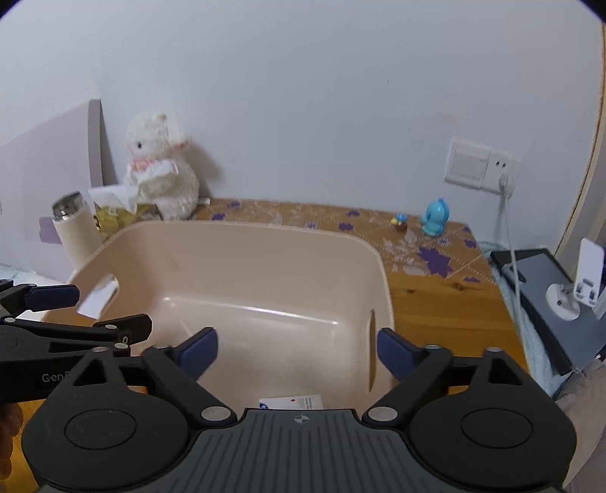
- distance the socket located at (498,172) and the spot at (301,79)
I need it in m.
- 0.428 m
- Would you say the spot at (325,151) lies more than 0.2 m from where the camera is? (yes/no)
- Yes
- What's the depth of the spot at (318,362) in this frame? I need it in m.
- 0.286 m
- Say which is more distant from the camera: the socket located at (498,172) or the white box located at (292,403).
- The socket
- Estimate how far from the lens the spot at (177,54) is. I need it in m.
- 0.401 m
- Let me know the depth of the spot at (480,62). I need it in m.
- 0.332 m
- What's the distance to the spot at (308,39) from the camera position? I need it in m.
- 0.373 m
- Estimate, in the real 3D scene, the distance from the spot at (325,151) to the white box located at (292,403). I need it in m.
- 0.442 m
